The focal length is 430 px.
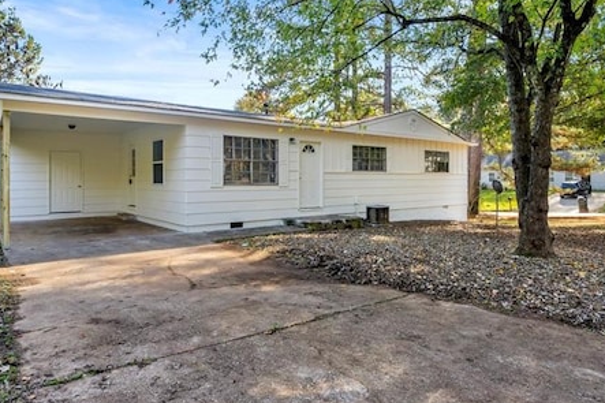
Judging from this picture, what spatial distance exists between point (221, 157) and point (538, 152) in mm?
6267

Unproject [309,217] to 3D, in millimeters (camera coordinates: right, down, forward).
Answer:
(175, 425, 11389)

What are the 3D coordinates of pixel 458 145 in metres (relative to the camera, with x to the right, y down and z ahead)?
(5.75, -2.08, 16.13)

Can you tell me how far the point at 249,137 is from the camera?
1025 centimetres

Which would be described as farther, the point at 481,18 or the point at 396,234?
the point at 396,234

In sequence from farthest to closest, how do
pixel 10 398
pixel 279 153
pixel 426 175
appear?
pixel 426 175 > pixel 279 153 > pixel 10 398

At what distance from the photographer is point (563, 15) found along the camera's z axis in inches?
241

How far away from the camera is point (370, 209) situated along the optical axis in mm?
12658

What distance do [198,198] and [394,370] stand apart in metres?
7.20

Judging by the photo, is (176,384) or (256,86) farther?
(256,86)

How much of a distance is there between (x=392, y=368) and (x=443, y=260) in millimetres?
3872

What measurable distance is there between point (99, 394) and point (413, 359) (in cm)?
212

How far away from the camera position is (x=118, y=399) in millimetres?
2570

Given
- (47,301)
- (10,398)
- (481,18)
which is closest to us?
(10,398)

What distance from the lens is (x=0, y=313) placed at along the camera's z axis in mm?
4172

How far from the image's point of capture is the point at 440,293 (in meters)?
5.07

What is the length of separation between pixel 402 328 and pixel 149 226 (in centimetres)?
834

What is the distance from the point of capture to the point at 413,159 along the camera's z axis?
14.5 metres

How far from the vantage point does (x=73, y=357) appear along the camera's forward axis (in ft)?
10.4

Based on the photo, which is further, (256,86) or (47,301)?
(256,86)

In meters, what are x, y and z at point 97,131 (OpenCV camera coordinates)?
(-5.78, -1.97, 12.17)

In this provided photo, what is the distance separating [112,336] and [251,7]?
579 centimetres

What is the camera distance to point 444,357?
3246 millimetres
